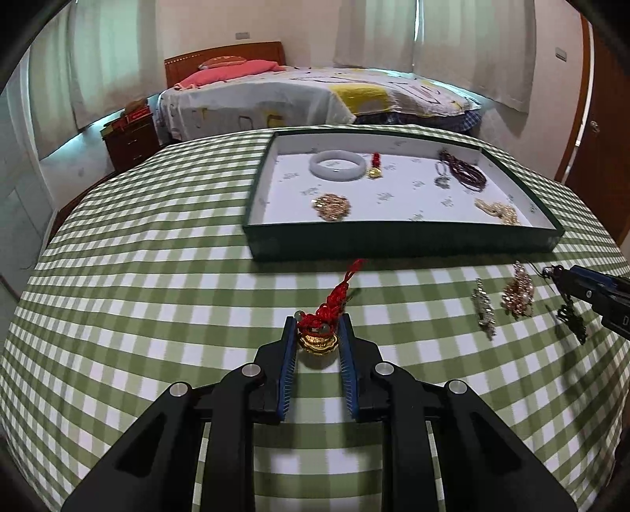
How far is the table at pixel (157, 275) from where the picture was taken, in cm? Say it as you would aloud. Seventeen centimetres
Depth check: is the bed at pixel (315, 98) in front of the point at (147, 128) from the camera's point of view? Yes
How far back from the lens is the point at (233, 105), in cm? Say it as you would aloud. Seventy-four centimetres
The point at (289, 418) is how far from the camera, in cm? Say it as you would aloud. Eleven centimetres
